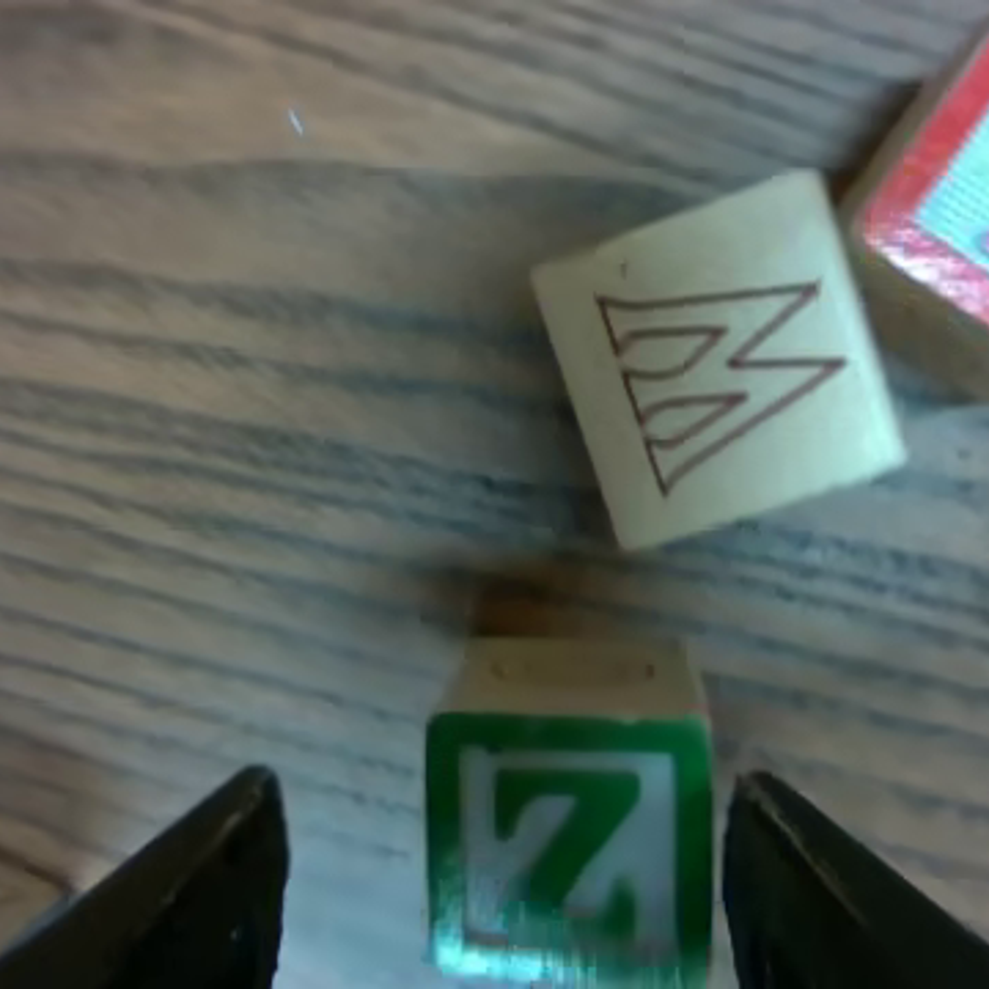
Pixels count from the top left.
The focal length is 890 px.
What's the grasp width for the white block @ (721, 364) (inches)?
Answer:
1.1
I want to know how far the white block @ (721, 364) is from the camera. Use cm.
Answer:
8.6
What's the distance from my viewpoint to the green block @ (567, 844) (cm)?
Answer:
9.3
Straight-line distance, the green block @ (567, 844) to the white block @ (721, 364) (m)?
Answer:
0.052
